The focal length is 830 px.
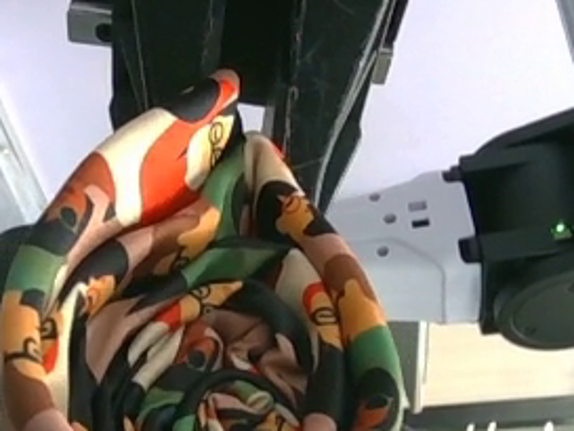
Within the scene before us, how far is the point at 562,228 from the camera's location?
37.8cm

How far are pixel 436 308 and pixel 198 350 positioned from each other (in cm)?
29.3

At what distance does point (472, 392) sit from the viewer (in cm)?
428.9

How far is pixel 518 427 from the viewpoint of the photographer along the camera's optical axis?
4211mm

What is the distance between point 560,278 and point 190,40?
0.845 ft

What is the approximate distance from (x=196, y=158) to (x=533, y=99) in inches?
25.10

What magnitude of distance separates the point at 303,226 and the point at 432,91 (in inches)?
23.78

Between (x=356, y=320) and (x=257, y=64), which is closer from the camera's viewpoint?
(x=356, y=320)

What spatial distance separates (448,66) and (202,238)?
1.960 ft

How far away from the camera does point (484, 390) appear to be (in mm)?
4284

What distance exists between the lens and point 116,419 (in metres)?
0.110

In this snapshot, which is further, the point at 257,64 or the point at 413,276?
the point at 413,276

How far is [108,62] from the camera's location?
27.66 inches

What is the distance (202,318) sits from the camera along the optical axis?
0.405 ft

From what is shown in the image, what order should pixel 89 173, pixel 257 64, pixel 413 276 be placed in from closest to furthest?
1. pixel 89 173
2. pixel 257 64
3. pixel 413 276

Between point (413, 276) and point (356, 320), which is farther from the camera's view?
point (413, 276)

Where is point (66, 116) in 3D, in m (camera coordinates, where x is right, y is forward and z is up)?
(-0.199, 0.738, 0.089)

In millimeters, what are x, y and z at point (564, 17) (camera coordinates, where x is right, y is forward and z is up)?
(96, 310, 68)

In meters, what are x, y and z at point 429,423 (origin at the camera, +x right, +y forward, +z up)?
(0.743, 4.338, -1.091)

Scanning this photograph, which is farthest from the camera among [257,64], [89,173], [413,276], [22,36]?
[22,36]

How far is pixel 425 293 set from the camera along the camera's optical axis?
15.50 inches

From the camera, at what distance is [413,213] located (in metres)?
0.402
